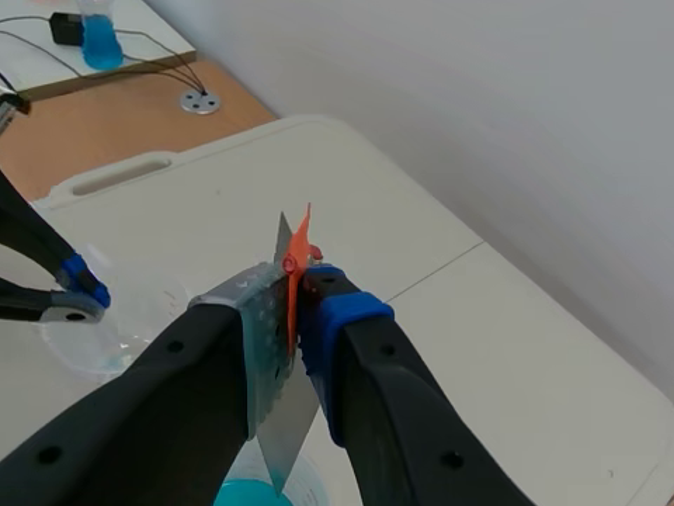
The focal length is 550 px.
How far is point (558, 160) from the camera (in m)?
0.639
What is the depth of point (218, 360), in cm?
9.4
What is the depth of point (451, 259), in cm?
56.5
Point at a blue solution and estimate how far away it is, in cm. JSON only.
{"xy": [100, 49], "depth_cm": 97.9}
